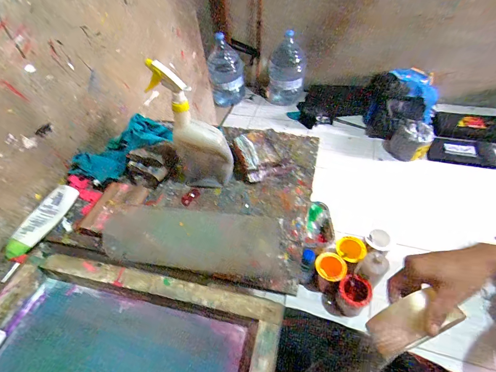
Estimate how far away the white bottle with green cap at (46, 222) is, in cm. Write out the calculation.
Endpoints: (73, 187), (6, 258)
Actual size ~ 20.6 cm
Apparent size = sqrt((73 - 6)**2 + (258 - 187)**2) = 98 px
Focal length ~ 270 px
Depth = focal length * actual size / apparent size = 270 * 20.6 / 98 = 56.8 cm
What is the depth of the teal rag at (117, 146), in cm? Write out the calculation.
Endpoints: (68, 173), (171, 128)
Actual size ~ 28.1 cm
Apparent size = sqrt((171 - 68)**2 + (173 - 128)**2) = 112 px
Depth = focal length * actual size / apparent size = 270 * 28.1 / 112 = 67.7 cm
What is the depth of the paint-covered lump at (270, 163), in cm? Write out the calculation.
Endpoints: (235, 166), (293, 166)
Actual size ~ 14.0 cm
Apparent size = 293 - 235 = 58 px
Depth = focal length * actual size / apparent size = 270 * 14.0 / 58 = 65.2 cm
